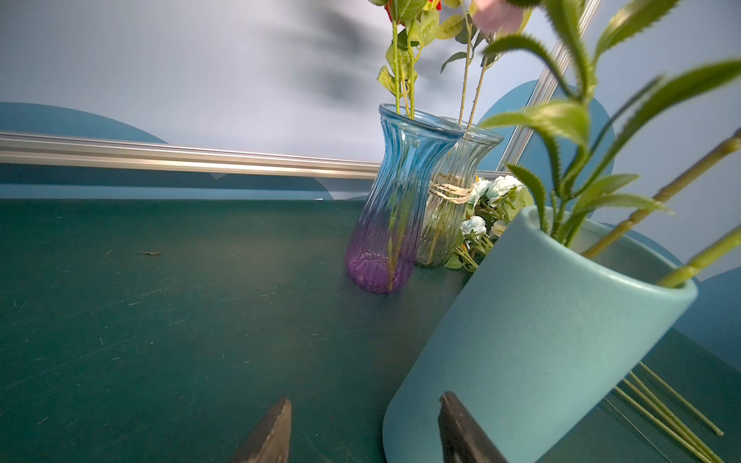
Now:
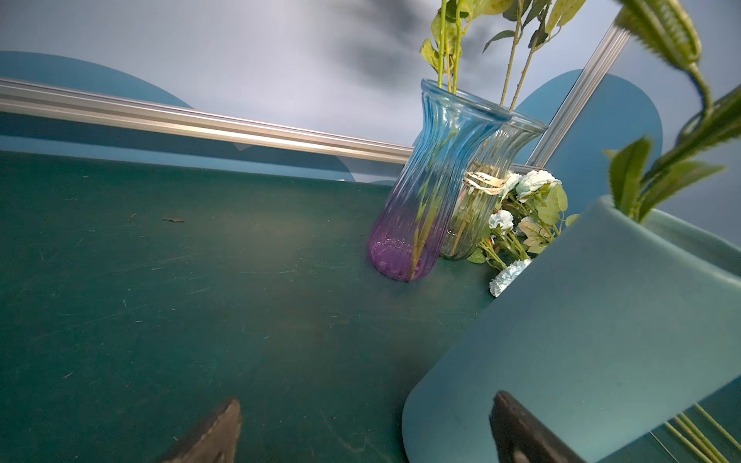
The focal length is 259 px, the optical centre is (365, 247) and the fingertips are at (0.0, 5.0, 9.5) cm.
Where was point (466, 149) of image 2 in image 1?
[426, 165]
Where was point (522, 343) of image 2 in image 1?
[468, 345]
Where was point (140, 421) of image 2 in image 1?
[118, 459]
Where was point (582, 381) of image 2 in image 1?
[517, 373]
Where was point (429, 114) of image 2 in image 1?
[389, 136]
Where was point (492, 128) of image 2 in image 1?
[446, 145]
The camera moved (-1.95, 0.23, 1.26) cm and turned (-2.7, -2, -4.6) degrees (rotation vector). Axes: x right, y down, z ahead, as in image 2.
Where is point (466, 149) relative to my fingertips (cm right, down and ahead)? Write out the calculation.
Match in image 1: (426, 165)
Lens distortion: small
Without the rotation = (426, 165) rotated by (2.7, 2, 4.6) degrees = (444, 156)
Shift in x = 444 − 466 = -22 px
Pixels from centre = 444 − 365 = 79 px
Depth = (focal length × move right − pixels from centre × move ahead) / shift = (259 × (-1.95) − 79 × 1.26) / (-22) = (-505.05 − 99.54) / (-22) = -604.59 / (-22) = 27.5 cm
Right of the camera ≈ 10.7 cm
Down from the camera ≈ -9.8 cm
From the fingertips = (right, down, depth) − fingertips = (10.7, -9.8, 27.5) − (0.0, 5.0, 9.5) = (10.7, -14.8, 18.0) cm
Between the fingers? no
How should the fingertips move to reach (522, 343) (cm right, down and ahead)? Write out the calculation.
Match in image 1: (468, 345)
Lens distortion: small
Without the rotation = (468, 345) rotated by (2.7, 2, 4.6) degrees = (469, 341)
Shift in x = 469 − 522 = -53 px
Pixels from centre = 469 − 365 = 104 px
Depth = (focal length × move right − pixels from centre × move ahead) / shift = (259 × (-1.95) − 104 × 1.26) / (-53) = (-505.05 − 131.04) / (-53) = -636.09 / (-53) = 12.0 cm
Right of the camera ≈ 7.3 cm
Down from the camera ≈ 4.1 cm
From the fingertips = (right, down, depth) − fingertips = (7.3, 4.1, 12.0) − (0.0, 5.0, 9.5) = (7.3, -0.9, 2.5) cm
Between the fingers? no
